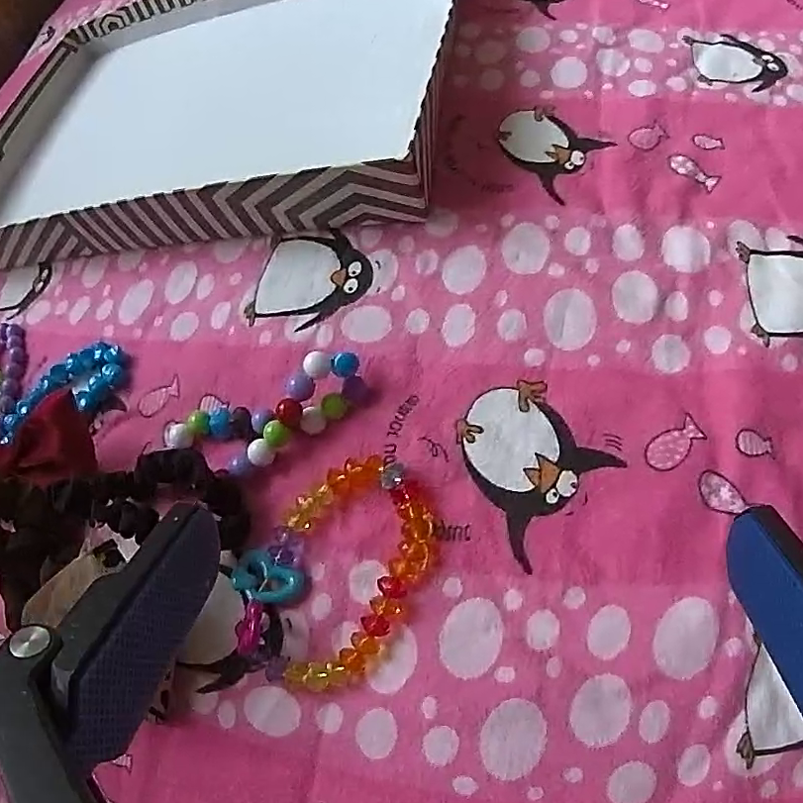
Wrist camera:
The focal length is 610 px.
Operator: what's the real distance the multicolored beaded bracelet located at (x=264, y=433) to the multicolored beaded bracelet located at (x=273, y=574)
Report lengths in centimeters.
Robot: about 4.7 centimeters
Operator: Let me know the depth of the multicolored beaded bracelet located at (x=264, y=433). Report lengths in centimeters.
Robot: about 19.5 centimeters
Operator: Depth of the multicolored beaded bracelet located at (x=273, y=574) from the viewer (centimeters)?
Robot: about 17.8 centimeters
